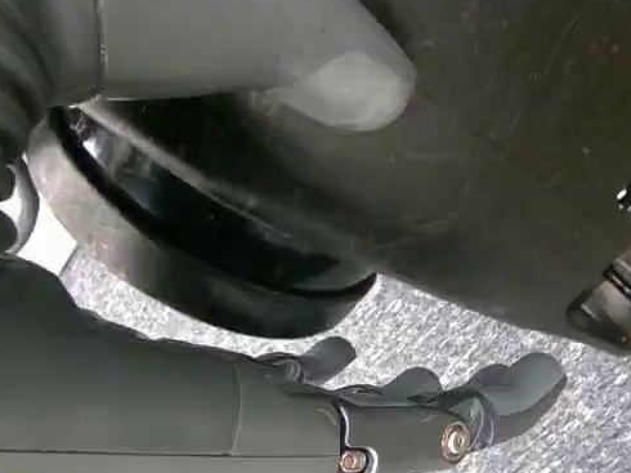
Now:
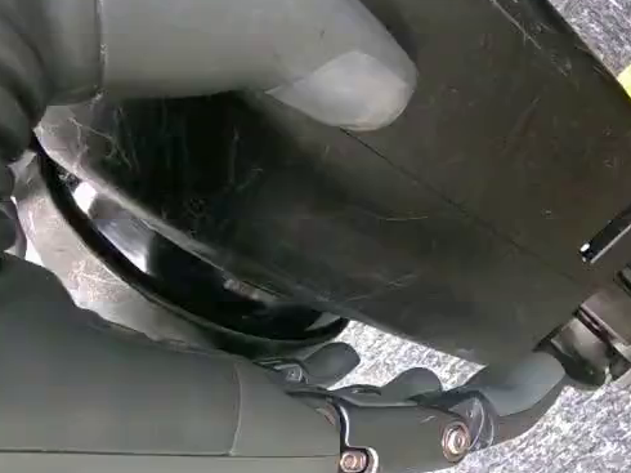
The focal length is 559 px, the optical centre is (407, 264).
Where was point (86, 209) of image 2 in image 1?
[99, 156]
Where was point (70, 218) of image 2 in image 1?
[82, 168]
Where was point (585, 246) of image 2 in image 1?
[622, 192]
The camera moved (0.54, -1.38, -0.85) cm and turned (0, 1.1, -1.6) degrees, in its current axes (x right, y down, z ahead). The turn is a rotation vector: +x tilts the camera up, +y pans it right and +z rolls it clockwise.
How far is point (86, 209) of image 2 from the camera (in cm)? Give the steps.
In image 1: (99, 156)
Lens distortion: small
Without the rotation = (99, 156) rotated by (0, -1.1, 1.6) degrees = (88, 146)
Shift in y = 146 - 209 = -63 px
Pixels from centre = 146 - 264 = -118 px
Depth = (focal length × move down - pixels from centre × move ahead) / shift = (559 × (-1.38) - (-118) × (-0.85)) / (-63) = (-771.42 - 100.3) / (-63) = -871.72 / (-63) = 13.8 cm
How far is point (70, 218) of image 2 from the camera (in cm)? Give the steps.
In image 1: (82, 168)
Lens distortion: small
Without the rotation = (82, 168) rotated by (0, -1.1, 1.6) degrees = (70, 158)
Shift in y = 158 - 218 = -60 px
Pixels from centre = 158 - 264 = -106 px
Depth = (focal length × move down - pixels from centre × move ahead) / shift = (559 × (-1.38) - (-106) × (-0.85)) / (-60) = (-771.42 - 90.1) / (-60) = -861.52 / (-60) = 14.4 cm
